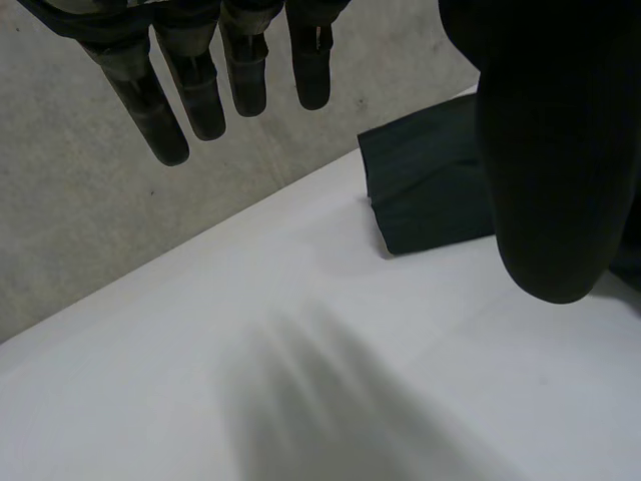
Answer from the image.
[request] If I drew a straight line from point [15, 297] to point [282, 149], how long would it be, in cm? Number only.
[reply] 49.3
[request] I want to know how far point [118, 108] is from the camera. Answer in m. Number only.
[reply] 0.600
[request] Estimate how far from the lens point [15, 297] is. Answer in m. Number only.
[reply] 0.607
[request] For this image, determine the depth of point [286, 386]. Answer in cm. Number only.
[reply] 25.6
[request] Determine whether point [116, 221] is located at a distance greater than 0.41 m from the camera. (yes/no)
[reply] yes
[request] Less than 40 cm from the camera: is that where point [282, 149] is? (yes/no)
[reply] no
